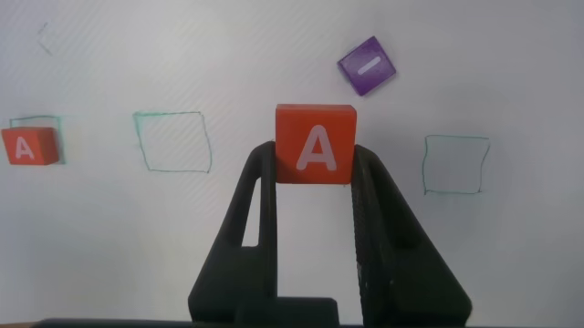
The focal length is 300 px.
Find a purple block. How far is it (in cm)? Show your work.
Location: (366, 65)
Endpoints: (348, 79), (385, 54)
Span in the image = √((385 − 348)² + (79 − 54)²) = 45 px
Real span ≈ 3.0 cm
Distance from the camera = focal length × real span ÷ span in the image = 300 × 3.0 ÷ 45 = 20.0 cm
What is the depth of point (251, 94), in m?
0.229
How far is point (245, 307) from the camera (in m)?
0.063
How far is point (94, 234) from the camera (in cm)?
27.2
